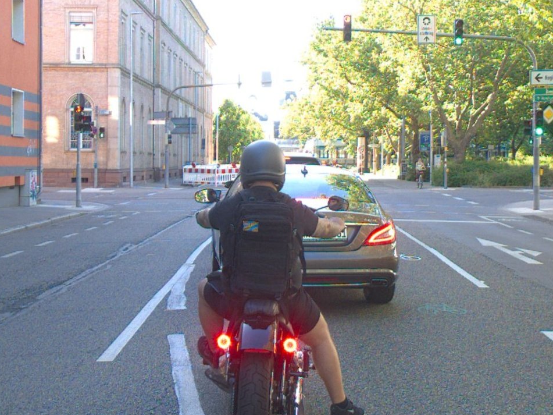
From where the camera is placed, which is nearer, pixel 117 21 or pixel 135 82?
pixel 117 21

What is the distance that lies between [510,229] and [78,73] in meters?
31.4

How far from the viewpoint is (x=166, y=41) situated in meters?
63.9

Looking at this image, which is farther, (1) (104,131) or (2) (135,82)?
(2) (135,82)

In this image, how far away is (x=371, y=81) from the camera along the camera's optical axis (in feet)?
230

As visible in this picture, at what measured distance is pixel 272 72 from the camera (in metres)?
51.8

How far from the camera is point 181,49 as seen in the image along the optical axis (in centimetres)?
7211

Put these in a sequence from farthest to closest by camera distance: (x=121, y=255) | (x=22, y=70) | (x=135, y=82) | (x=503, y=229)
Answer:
(x=135, y=82) > (x=22, y=70) > (x=503, y=229) > (x=121, y=255)

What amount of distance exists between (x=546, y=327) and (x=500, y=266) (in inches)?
195

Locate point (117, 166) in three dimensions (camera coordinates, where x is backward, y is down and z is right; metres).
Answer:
(-48.40, -2.03, -8.13)

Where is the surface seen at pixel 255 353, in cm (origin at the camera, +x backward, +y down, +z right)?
(-439, 64, -9)

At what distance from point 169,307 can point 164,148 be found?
2130 inches

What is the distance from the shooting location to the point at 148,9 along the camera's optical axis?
58.0 meters

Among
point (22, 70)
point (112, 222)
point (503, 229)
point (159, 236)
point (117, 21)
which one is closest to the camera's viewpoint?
point (159, 236)

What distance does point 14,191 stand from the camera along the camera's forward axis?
29.3 m

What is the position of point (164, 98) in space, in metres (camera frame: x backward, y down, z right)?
(-62.74, -6.93, -7.49)

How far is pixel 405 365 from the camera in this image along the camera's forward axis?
7.11m

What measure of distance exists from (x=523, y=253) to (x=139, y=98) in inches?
1642

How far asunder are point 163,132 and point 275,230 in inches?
2333

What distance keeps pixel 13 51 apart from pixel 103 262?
1560 centimetres

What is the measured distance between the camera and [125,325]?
8872mm

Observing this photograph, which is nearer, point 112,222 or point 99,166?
point 112,222

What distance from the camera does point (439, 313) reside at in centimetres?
952
